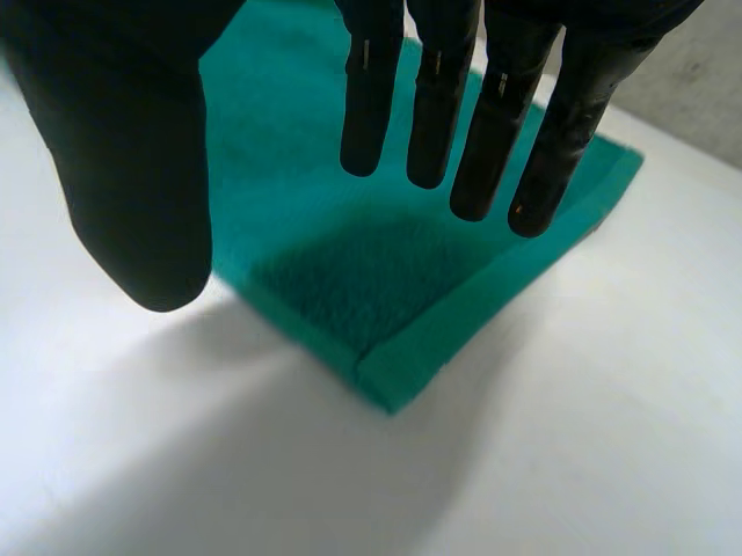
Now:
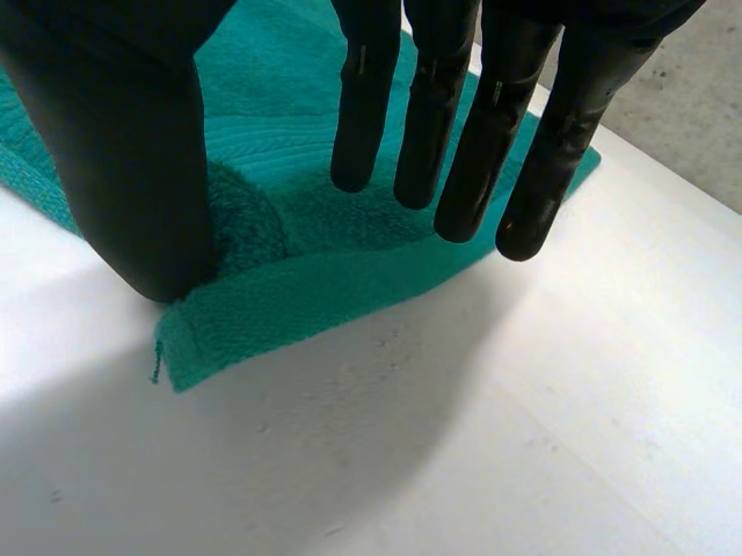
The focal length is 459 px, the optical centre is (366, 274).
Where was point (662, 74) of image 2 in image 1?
[694, 67]
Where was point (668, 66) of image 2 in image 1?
[699, 59]
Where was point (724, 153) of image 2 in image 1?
out of view
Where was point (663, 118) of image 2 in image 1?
[699, 108]
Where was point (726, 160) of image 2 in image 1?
out of view
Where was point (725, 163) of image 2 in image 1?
out of view
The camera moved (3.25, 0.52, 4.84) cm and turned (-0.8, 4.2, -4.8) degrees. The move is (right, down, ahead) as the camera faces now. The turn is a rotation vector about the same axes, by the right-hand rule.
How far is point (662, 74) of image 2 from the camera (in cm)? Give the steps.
Same point in image 1: (694, 67)
Lens distortion: small
Without the rotation = (694, 67) rotated by (0.8, -4.2, 4.8) degrees = (663, 95)
Shift in y = 95 - 74 = 21 px
Pixels from centre = 95 - 274 = -179 px
Depth = (focal length × move down - pixels from centre × move ahead) / shift = (459 × 0.52 - (-179) × 4.84) / 21 = (238.68 - (-866.36)) / 21 = 1105.04 / 21 = 52.6 cm
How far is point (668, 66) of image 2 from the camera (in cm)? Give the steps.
Same point in image 1: (699, 59)
Lens distortion: small
Without the rotation = (699, 59) rotated by (0.8, -4.2, 4.8) degrees = (668, 88)
Shift in y = 88 - 66 = 22 px
Pixels from centre = 88 - 274 = -186 px
Depth = (focal length × move down - pixels from centre × move ahead) / shift = (459 × 0.52 - (-186) × 4.84) / 22 = (238.68 - (-900.24)) / 22 = 1138.92 / 22 = 51.8 cm
